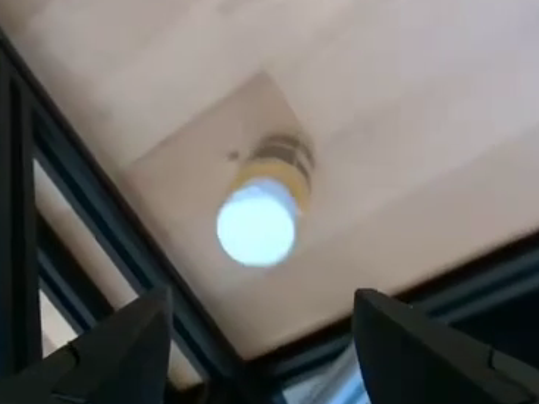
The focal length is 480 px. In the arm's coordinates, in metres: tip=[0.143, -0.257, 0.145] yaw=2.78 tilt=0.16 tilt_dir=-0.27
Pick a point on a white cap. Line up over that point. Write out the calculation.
White cap: pixel (257, 218)
Going straight down, the gripper lands at: (275, 221)
Error right in the picture ≈ -0.006 m
Error up in the picture ≈ 0.001 m
Picture right, in the arm's axes = (cos(yaw), sin(yaw)) = (cos(2.78), sin(2.78)) = (-0.935, 0.354)
Picture up, in the arm's axes = (-sin(yaw), cos(yaw)) = (-0.354, -0.935)
Move = error right · picture right + error up · picture up = -0.006 · (-0.935, 0.354) + 0.001 · (-0.354, -0.935) = (0.005, -0.003) m
Goal = tip + move = (0.143, -0.257) + (0.005, -0.003) = (0.148, -0.260) m
Distance to move = √(0.005² + (-0.003)²) = 0.006 m
Lined up to begin with (within 0.02 m)? 0.006 < 0.02, so yes
